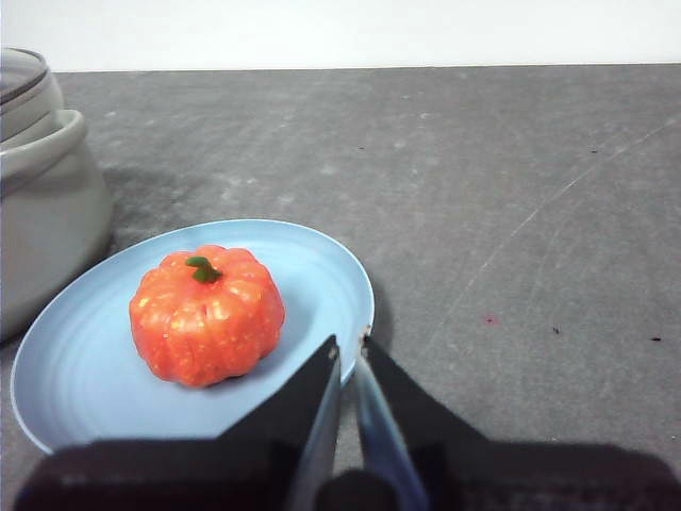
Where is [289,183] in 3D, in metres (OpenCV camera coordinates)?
(-0.056, -0.067, 0.452)

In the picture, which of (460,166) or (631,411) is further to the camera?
(460,166)

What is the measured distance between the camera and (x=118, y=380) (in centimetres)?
27.1

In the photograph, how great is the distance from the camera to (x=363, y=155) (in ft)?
1.600

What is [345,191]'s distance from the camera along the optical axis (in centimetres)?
43.3

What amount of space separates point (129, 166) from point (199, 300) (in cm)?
33.0

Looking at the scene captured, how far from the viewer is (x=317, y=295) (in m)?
0.315

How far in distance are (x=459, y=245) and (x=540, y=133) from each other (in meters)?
0.216

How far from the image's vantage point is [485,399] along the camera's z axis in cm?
24.8

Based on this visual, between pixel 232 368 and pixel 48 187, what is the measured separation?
15.4cm

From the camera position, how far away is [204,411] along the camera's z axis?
251 millimetres

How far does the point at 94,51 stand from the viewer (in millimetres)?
814

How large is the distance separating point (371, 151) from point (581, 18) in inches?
15.19

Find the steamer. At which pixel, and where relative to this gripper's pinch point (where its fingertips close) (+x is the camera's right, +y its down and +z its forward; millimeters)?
(43, 202), offset (-178, -56, 148)

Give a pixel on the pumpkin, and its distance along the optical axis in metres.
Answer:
[209, 315], 0.235 metres

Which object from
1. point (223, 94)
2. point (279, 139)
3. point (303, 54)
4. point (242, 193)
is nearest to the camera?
point (242, 193)

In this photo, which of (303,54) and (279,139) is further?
(303,54)

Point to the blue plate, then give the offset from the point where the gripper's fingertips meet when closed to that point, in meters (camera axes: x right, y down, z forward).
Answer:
(73, 361), offset (-0.160, 0.037, 0.147)

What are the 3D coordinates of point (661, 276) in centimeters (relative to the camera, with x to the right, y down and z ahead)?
(20.1, 1.4, 31.0)

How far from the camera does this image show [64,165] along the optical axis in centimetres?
28.9
